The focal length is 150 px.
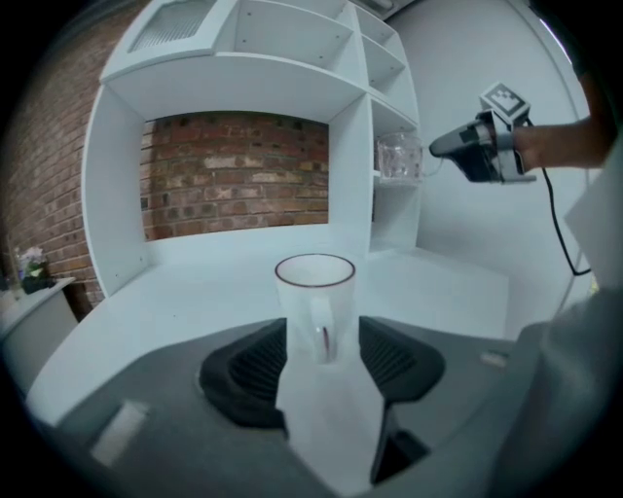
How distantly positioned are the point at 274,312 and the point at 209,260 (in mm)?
359

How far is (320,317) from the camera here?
99mm

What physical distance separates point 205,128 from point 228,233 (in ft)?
1.367

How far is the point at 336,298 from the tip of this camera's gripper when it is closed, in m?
0.014

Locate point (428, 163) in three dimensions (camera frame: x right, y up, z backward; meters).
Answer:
(0.649, 0.487, -0.681)

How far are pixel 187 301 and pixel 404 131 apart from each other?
871 mm

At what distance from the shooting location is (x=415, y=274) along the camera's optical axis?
0.329 meters

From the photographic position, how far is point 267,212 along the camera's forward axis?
57.1 cm

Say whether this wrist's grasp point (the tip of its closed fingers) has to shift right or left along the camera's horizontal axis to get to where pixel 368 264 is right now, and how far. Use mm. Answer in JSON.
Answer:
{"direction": "right", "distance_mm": 133}

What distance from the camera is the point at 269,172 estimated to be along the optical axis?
1.755ft

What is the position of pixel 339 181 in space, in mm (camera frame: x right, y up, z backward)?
(76, 237, -508)

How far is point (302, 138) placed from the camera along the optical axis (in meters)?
0.552

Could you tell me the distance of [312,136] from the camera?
0.569m

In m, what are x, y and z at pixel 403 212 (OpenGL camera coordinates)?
(0.360, 0.144, -0.567)

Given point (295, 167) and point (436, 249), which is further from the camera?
point (436, 249)

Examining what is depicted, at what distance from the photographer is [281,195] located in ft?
1.902

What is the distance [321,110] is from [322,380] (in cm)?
68.0

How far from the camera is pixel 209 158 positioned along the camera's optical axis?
1.379ft

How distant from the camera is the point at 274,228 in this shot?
0.521 m

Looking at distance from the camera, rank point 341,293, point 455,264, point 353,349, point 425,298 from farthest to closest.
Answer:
point 455,264
point 425,298
point 353,349
point 341,293

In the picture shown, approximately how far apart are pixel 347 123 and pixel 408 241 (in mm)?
514

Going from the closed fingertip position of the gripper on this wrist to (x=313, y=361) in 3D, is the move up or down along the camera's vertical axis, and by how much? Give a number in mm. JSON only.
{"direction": "down", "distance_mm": 69}

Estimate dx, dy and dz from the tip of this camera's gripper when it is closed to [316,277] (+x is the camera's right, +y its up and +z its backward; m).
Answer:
(-0.010, 0.016, -0.064)

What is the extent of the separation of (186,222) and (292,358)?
59.1 cm

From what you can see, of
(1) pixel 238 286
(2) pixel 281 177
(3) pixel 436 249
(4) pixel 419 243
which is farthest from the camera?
(4) pixel 419 243

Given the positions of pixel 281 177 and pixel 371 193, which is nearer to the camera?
pixel 371 193

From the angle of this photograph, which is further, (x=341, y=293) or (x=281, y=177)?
(x=281, y=177)
